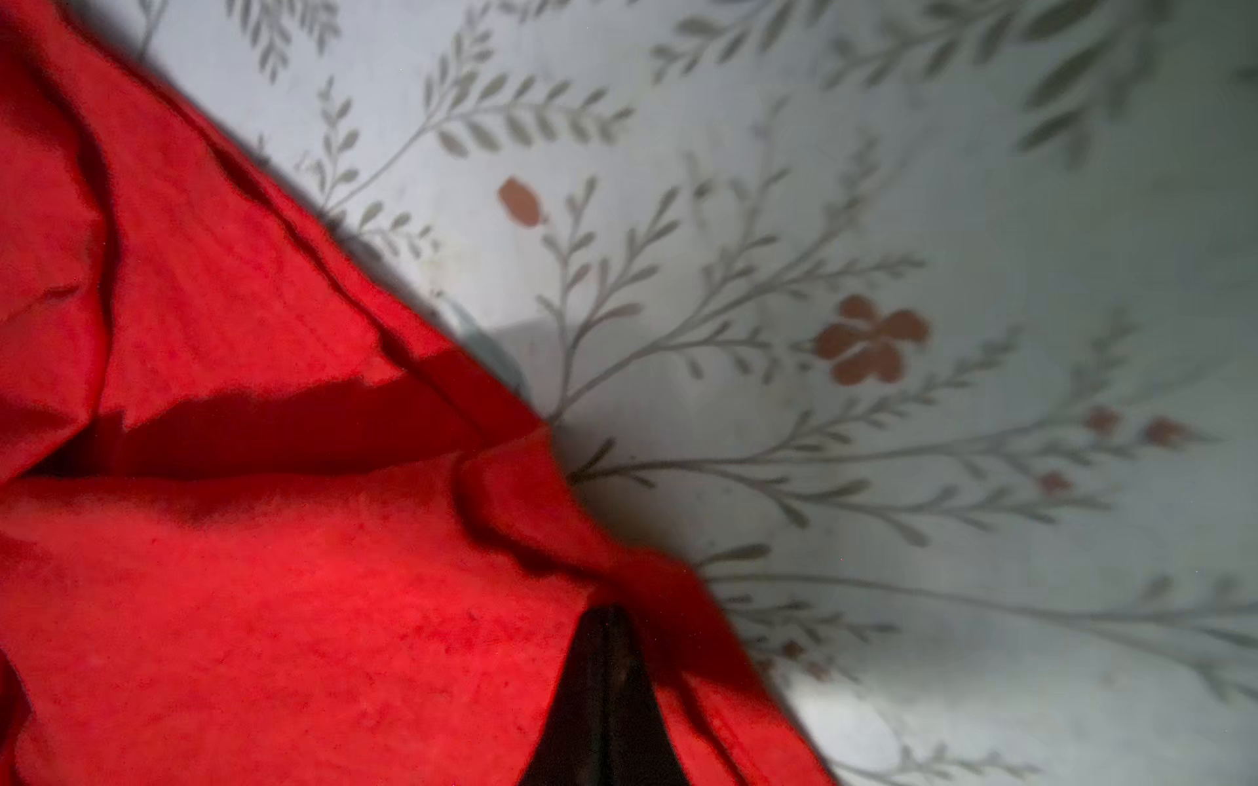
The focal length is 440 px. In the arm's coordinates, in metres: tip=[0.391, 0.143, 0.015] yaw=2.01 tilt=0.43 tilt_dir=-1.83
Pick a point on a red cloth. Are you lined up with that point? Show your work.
Red cloth: pixel (303, 612)
Where the gripper would land: (606, 628)
Error right in the picture ~ -0.089 m
Error up in the picture ~ -0.015 m (measured in the arm's xy plane; from this camera angle, the point appears above the landing spot)
Picture right, in the arm's axes = (cos(yaw), sin(yaw)) = (cos(2.01), sin(2.01)) = (-0.425, 0.905)
Picture up, in the arm's axes = (-sin(yaw), cos(yaw)) = (-0.905, -0.425)
Move = error right * picture right + error up * picture up = -0.089 * (-0.425, 0.905) + (-0.015) * (-0.905, -0.425) = (0.051, -0.074) m
Goal = tip + move = (0.391, 0.143) + (0.051, -0.074) = (0.442, 0.069) m
Distance to move = sqrt(0.051**2 + (-0.074)**2) = 0.090 m
Lined up (within 0.02 m)? 0.090 >= 0.02, so no
